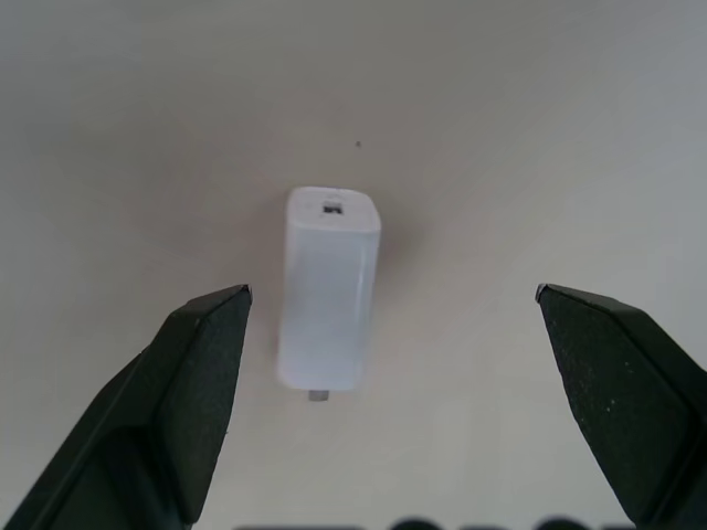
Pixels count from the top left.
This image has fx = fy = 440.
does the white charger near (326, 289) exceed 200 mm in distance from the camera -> No.
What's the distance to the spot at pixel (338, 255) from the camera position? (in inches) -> The depth is 4.1 in.
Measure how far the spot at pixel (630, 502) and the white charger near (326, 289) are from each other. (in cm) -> Estimated: 7.2 cm.
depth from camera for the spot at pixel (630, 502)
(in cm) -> The camera is 7.2 cm from the spot at pixel (630, 502).
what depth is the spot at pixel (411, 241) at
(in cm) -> Approximately 13.3 cm.
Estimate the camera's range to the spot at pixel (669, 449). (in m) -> It's roughly 0.062 m from the lens.
